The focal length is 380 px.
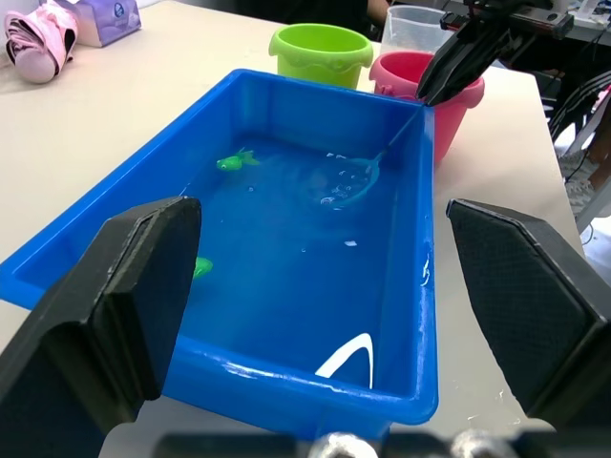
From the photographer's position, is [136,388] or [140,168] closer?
[136,388]

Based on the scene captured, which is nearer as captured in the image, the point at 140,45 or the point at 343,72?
the point at 343,72

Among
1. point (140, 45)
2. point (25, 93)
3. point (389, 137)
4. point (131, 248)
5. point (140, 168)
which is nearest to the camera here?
point (131, 248)

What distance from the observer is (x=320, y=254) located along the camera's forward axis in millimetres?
258

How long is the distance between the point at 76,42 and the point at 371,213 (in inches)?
21.77

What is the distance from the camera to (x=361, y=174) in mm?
337

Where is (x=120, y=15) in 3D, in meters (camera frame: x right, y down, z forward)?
(-0.288, -0.338, 0.585)

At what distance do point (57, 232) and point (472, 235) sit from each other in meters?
0.18

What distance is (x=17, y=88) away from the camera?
44.4cm

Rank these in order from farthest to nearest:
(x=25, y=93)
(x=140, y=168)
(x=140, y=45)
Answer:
(x=140, y=45) > (x=25, y=93) > (x=140, y=168)

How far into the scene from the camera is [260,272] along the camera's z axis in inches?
9.58

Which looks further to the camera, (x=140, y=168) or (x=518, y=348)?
(x=140, y=168)

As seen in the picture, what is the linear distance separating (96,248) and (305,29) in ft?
1.44

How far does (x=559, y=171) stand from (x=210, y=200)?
0.38 m

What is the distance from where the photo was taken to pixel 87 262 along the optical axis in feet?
0.20

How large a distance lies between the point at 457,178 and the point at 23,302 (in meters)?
0.35

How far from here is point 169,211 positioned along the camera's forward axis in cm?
7.6

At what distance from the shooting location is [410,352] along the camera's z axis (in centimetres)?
15.0

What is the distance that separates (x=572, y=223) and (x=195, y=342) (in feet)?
1.15

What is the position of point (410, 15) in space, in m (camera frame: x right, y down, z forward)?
(0.140, -0.275, 0.476)

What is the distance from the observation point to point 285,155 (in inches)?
14.02

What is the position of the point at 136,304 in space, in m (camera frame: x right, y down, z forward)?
(-0.026, 0.012, 0.058)

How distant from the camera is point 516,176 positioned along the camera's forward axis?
0.39 m
